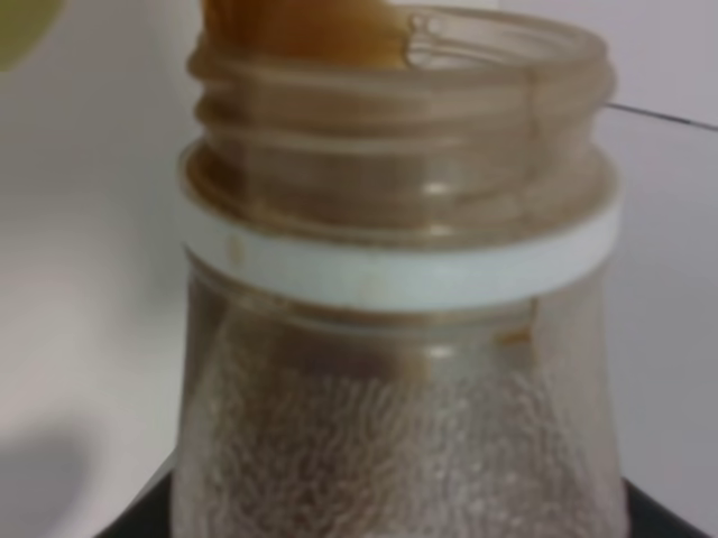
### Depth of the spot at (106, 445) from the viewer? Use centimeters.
Around 25.5 cm.

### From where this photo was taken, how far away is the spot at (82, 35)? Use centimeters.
Approximately 18.8 cm.

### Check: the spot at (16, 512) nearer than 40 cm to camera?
yes

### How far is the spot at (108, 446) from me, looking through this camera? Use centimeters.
The spot at (108, 446) sits about 25.6 cm away.

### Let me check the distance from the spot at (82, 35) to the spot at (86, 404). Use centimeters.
Close to 12.2 cm.

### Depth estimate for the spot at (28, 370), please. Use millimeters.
Close to 209 mm.

